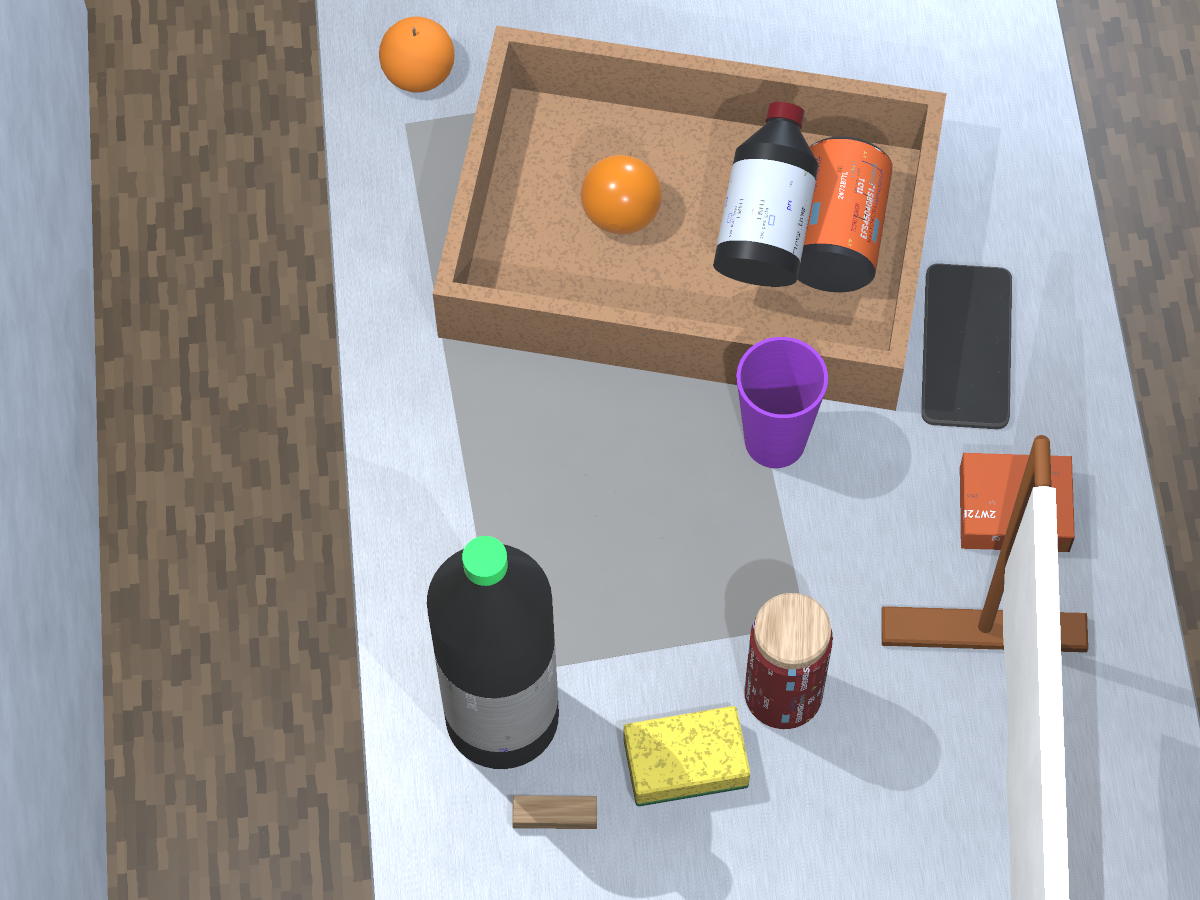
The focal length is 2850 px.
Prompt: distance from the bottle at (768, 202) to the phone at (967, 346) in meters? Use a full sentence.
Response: The bottle at (768, 202) and the phone at (967, 346) are 0.21 m apart.

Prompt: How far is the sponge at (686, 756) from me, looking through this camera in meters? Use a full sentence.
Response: The sponge at (686, 756) has a depth from the camera of 2.16 m.

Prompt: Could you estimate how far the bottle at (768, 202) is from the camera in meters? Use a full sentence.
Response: Seen from the camera, the bottle at (768, 202) lies at a depth of 2.27 m.

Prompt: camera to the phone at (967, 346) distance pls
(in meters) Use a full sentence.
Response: From where the picture was taken, the phone at (967, 346) is about 2.33 m away.

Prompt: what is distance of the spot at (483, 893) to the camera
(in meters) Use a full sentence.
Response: The z-distance from the camera to the spot at (483, 893) is 2.15 m.

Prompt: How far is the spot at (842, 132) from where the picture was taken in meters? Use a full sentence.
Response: Relative to the camera, the spot at (842, 132) sits at a depth of 2.42 m.

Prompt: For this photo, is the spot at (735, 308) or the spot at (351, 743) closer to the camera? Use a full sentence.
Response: In the depth comparison of the spot at (735, 308) and the spot at (351, 743), the closer one is the spot at (735, 308).

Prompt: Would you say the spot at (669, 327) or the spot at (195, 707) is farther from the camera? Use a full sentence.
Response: Comparing how far the spot at (669, 327) and the spot at (195, 707) are from the camera, the farther is the spot at (195, 707).

